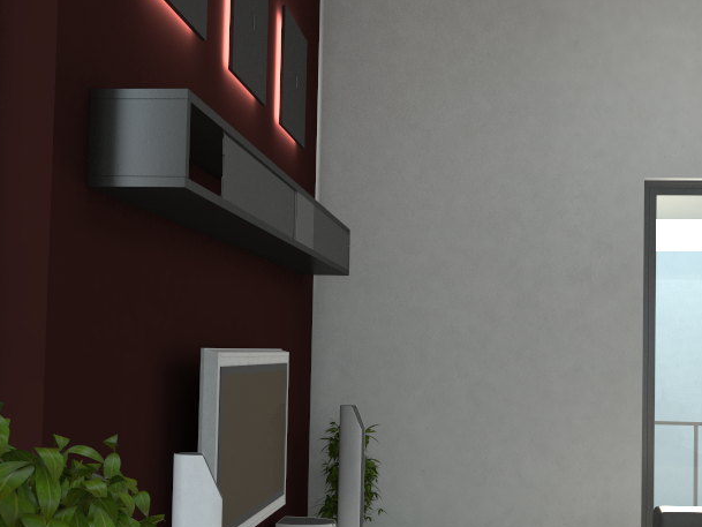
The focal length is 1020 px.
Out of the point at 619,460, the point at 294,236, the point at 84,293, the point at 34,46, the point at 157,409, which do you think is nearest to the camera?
the point at 34,46

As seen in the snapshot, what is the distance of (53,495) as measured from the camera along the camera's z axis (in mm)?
1005

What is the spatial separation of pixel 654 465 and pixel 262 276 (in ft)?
10.2

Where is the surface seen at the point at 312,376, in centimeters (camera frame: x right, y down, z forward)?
(-26, 78, 705)

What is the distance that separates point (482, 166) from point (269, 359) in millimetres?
2777

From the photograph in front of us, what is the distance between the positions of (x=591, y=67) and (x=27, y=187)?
492cm

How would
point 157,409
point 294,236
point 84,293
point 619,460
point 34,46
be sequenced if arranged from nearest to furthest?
point 34,46, point 84,293, point 157,409, point 294,236, point 619,460

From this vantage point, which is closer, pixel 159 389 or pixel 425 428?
pixel 159 389

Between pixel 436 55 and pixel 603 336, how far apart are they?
7.37 feet

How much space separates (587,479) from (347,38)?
3.45m

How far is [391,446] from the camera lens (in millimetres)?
6934

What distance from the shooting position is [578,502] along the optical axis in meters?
6.73

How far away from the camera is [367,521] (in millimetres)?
6912

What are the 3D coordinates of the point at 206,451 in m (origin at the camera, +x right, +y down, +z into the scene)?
(-0.54, 0.71, 3.88)

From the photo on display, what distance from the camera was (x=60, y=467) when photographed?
1.01 meters

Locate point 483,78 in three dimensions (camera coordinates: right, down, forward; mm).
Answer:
(916, -1271, 7066)

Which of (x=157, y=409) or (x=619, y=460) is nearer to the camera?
(x=157, y=409)

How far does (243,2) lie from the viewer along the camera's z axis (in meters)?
4.86

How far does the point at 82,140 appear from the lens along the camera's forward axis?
3126mm

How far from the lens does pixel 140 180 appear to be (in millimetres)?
3138

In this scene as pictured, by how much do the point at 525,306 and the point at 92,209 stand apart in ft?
13.8

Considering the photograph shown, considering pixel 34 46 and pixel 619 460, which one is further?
pixel 619 460

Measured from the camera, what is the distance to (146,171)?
3137 millimetres
